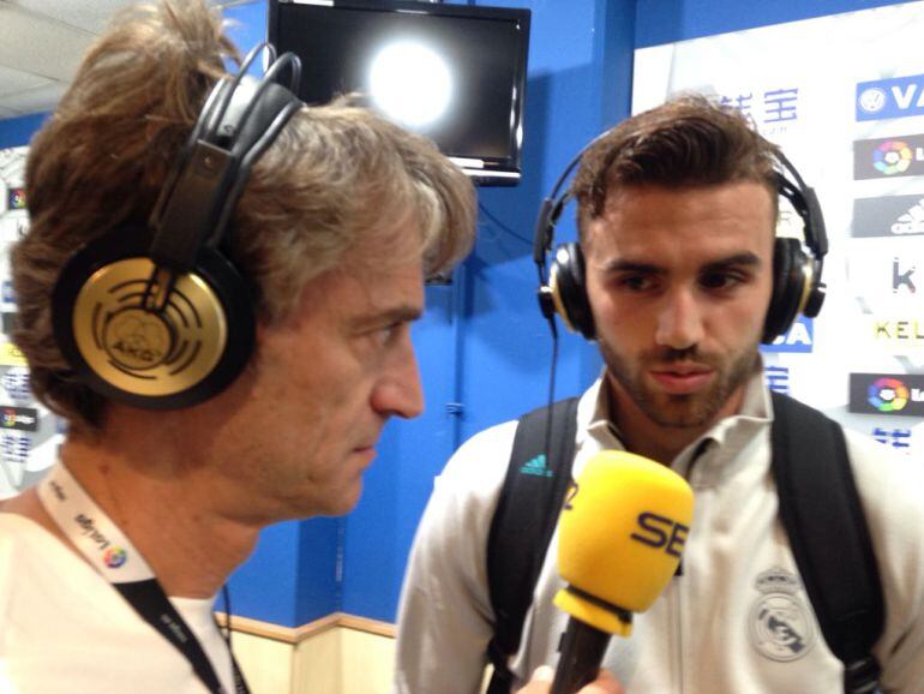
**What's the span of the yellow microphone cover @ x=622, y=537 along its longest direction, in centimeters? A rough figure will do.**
Somewhere around 11 centimeters.

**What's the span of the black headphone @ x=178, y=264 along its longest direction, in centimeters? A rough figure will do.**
Somewhere around 21 centimeters.

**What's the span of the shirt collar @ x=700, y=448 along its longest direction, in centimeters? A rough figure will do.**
Somewhere around 14 centimeters.

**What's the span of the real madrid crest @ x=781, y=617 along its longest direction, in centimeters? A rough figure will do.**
Somewhere around 7 centimeters.

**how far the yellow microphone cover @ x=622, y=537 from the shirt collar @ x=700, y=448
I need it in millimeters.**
It's about 203 millimeters.

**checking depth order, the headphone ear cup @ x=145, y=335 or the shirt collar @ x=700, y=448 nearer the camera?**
The headphone ear cup.

